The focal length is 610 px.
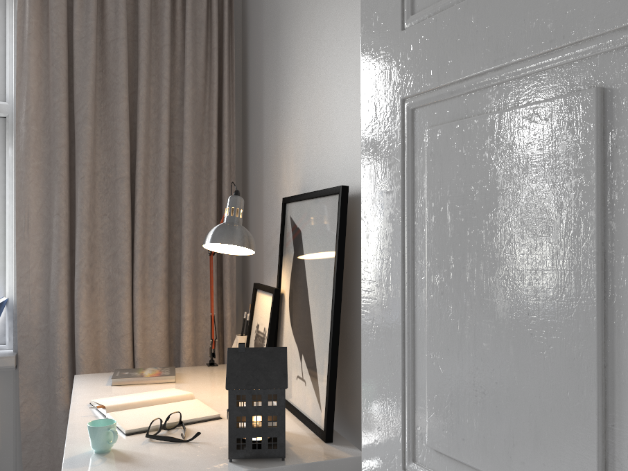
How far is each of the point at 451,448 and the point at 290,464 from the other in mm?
525

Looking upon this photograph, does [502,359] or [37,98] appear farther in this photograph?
[37,98]

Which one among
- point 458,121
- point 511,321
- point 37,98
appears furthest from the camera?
point 37,98

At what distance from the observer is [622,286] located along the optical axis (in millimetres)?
670

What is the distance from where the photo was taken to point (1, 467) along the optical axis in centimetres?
237

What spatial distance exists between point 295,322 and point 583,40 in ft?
3.95

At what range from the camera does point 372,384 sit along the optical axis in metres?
1.08

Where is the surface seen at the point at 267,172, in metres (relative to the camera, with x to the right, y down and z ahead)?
(-0.17, -0.24, 2.30)

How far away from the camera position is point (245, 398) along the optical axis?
1.45 metres

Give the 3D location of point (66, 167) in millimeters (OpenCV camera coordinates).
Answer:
(-940, -256, 2327)

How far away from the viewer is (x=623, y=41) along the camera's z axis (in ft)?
2.18

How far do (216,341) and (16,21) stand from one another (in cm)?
148

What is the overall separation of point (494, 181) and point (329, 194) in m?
0.76

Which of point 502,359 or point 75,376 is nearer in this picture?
point 502,359

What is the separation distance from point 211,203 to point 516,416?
6.19ft

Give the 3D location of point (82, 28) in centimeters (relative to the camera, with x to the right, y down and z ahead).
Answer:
(-89, -79, 235)

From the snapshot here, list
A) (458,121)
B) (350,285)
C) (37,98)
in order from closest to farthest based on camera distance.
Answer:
(458,121), (350,285), (37,98)

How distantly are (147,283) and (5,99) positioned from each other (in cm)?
94

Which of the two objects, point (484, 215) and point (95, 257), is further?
point (95, 257)

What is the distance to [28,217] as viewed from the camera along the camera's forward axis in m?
2.31

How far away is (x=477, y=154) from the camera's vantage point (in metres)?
0.85

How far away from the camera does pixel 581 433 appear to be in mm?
706

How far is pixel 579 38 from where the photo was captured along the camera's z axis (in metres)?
0.71
